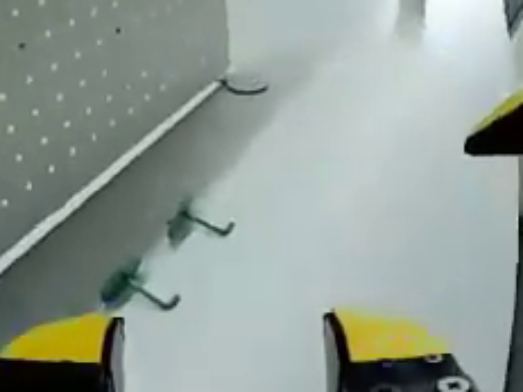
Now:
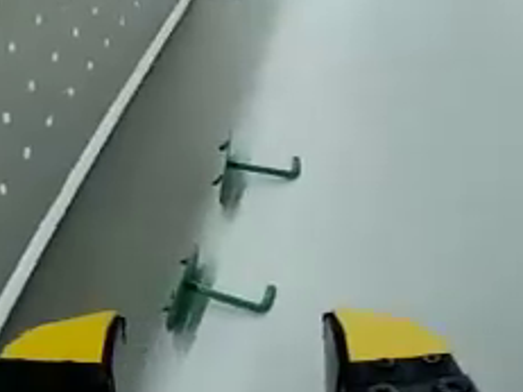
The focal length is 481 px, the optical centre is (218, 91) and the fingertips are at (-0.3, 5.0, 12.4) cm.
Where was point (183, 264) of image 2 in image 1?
[127, 265]
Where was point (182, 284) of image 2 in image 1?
[121, 276]
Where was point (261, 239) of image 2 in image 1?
[186, 267]
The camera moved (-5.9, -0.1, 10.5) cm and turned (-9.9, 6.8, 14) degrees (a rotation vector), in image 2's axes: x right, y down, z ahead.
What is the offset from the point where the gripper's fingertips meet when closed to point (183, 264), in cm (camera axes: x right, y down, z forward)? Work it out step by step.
In image 1: (127, 265)
Lens distortion: large, but it mostly cancels out here
Without the rotation = (127, 265) rotated by (9.9, -6.8, -14) degrees = (107, 202)
Shift in x = 107 - 183 = -76 px
Pixels from centre = 107 - 218 = -111 px
Depth = (focal length · move right - pixels from centre · move ahead) / shift = (481 · (-5.9) - (-111) · 10.5) / (-76) = (-2837.9 - (-1165.5)) / (-76) = -1672.4 / (-76) = 22.0 cm
Right of the camera ≈ -1.7 cm
Down from the camera ≈ 8.3 cm
Offset = (right, down, depth) - fingertips = (-1.7, 8.3, 22.0) - (-0.3, 5.0, 12.4) = (-1.4, 3.3, 9.6) cm
If I closed now, would that point be between the fingertips? no
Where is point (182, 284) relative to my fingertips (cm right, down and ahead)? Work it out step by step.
In image 1: (121, 276)
Lens distortion: large, but it mostly cancels out here
Without the rotation = (121, 276) rotated by (9.9, -6.8, -14) degrees = (104, 214)
Shift in x = 104 - 182 = -78 px
Pixels from centre = 104 - 218 = -114 px
Depth = (focal length · move right - pixels from centre · move ahead) / shift = (481 · (-5.9) - (-114) · 10.5) / (-78) = (-2837.9 - (-1197)) / (-78) = -1640.9 / (-78) = 21.0 cm
Right of the camera ≈ -1.7 cm
Down from the camera ≈ 8.9 cm
Offset = (right, down, depth) - fingertips = (-1.7, 8.9, 21.0) - (-0.3, 5.0, 12.4) = (-1.4, 3.9, 8.6) cm
If I closed now, would that point be between the fingertips? no
